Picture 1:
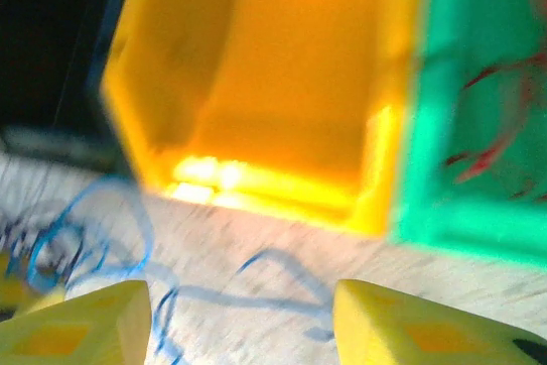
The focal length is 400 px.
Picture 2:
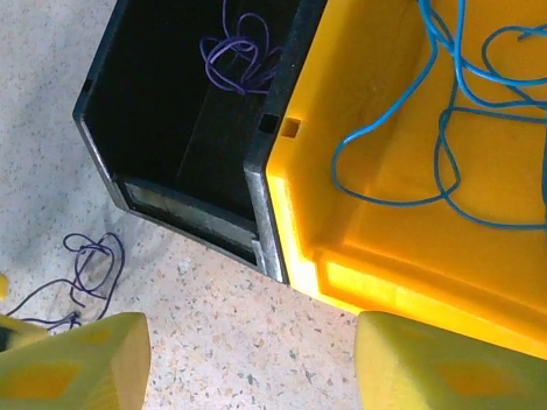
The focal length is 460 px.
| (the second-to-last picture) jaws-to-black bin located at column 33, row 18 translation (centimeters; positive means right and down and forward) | -13.4, -3.8, 20.0 |
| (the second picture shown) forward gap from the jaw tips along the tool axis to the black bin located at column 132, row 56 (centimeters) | 16.9 |
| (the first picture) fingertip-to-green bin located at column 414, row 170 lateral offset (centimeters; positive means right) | 5.9 |
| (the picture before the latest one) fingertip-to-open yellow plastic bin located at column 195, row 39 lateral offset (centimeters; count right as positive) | -2.4 |
